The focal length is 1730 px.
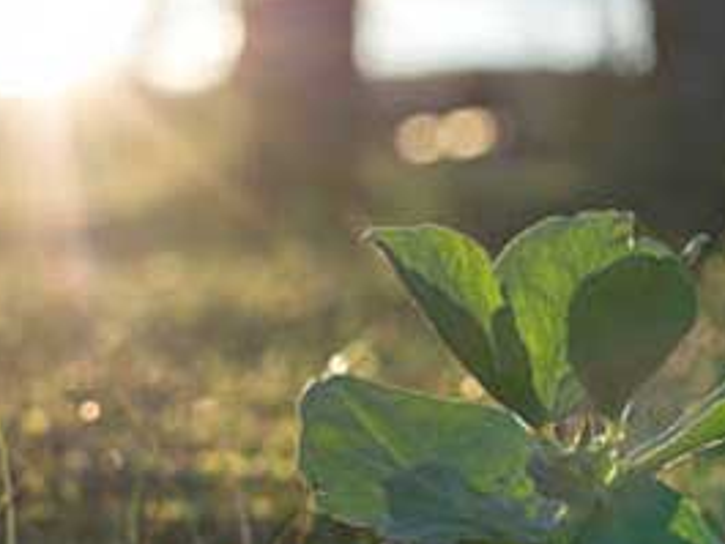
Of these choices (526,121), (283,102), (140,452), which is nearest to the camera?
(140,452)

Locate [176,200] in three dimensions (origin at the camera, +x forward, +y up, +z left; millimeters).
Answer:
(9223, 381, 995)

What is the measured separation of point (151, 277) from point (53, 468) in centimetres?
329

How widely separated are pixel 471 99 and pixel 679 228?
10.1 metres

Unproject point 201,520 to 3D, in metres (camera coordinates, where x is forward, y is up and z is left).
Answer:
(2.17, -0.31, 0.20)

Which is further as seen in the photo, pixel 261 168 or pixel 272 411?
pixel 261 168

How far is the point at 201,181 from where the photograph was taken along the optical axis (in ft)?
33.9

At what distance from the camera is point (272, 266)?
575 cm

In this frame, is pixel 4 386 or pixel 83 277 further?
pixel 83 277

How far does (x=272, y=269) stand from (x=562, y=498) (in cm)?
440

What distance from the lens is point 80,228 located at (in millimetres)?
8526

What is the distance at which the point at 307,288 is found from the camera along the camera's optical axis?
195 inches

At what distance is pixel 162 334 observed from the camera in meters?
4.17

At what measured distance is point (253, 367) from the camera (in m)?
3.61

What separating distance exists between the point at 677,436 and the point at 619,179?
438cm

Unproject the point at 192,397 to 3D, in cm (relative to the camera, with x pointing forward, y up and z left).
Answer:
(305, -22, 30)

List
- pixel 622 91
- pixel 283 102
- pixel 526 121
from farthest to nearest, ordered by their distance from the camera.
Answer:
1. pixel 526 121
2. pixel 283 102
3. pixel 622 91

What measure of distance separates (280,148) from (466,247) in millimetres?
6786

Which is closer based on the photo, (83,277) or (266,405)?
(266,405)

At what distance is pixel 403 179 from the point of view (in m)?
8.35

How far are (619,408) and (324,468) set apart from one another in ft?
0.75

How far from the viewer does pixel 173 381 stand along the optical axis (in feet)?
10.1

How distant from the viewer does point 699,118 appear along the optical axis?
5269 millimetres
